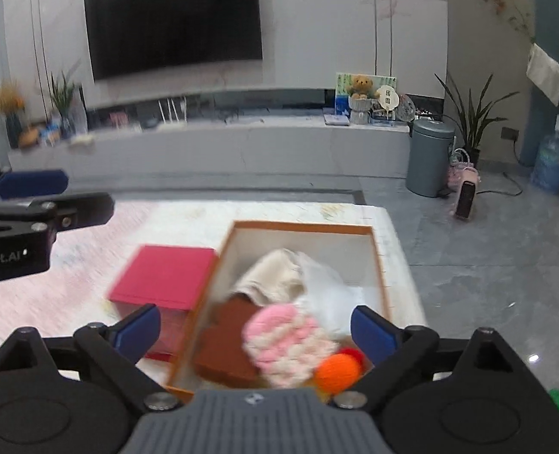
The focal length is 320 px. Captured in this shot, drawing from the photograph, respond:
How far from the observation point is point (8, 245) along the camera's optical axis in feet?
0.32

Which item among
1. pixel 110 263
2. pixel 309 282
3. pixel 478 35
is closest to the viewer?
pixel 309 282

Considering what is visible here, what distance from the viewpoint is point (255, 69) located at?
1.81 meters

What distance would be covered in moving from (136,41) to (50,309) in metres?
1.85

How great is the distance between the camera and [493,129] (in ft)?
5.97

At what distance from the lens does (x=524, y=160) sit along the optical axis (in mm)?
1871

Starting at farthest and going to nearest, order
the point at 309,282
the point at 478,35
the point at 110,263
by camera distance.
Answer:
the point at 478,35 > the point at 110,263 > the point at 309,282

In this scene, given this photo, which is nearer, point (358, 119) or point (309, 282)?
point (309, 282)

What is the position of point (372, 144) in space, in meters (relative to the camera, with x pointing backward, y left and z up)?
(-1.745, -0.530, 0.469)

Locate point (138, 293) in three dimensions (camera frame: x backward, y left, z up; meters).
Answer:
(-0.354, 0.168, -0.079)

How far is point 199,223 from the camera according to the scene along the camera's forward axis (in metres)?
0.71

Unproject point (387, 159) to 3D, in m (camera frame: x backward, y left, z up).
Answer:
(-1.781, -0.632, 0.393)

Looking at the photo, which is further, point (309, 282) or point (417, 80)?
point (417, 80)

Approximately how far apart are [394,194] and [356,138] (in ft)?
1.25

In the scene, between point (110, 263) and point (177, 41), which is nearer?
point (110, 263)

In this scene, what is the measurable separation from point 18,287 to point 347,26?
197.4cm

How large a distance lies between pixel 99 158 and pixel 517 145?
2994 mm

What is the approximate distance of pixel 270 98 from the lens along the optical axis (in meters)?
1.95

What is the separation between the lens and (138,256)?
1.366 feet

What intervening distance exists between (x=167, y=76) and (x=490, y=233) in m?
2.10

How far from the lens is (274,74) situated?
1825mm

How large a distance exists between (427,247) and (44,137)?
2.65 m

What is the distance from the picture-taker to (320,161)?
1842mm
